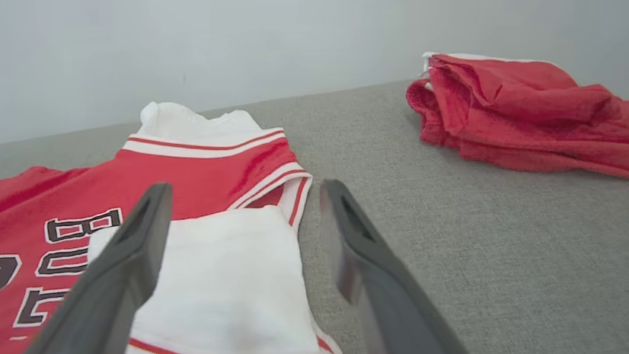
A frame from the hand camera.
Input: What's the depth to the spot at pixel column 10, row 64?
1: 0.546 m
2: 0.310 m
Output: 1: 0.546 m
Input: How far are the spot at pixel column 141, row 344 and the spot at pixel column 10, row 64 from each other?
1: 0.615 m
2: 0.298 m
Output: 1: 0.615 m
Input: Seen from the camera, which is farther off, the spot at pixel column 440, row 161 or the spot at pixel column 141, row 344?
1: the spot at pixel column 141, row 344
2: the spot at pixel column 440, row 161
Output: 2: the spot at pixel column 440, row 161
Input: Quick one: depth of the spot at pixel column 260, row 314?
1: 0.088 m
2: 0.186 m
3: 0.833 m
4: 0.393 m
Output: 2: 0.186 m
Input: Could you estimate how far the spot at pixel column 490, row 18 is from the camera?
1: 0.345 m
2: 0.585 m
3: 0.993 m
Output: 2: 0.585 m
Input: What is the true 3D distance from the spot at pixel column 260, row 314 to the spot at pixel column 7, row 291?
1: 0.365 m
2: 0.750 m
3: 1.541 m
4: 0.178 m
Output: 4: 0.178 m
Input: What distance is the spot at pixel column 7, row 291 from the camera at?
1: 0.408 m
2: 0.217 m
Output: 2: 0.217 m
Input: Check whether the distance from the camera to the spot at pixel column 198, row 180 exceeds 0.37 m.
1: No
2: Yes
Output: 1: No
